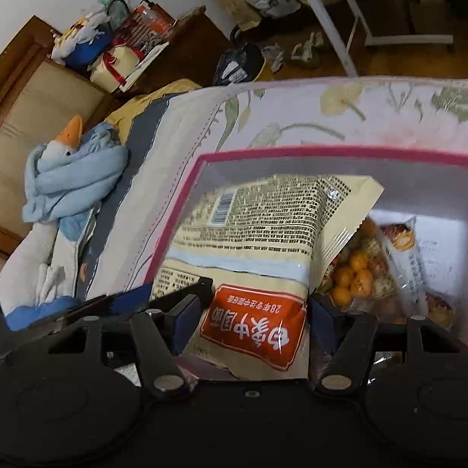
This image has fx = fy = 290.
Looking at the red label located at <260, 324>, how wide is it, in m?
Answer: Roughly 0.031 meters
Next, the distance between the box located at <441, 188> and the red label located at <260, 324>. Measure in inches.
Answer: Roughly 7.4 inches
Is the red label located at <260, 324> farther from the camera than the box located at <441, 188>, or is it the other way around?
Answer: The box
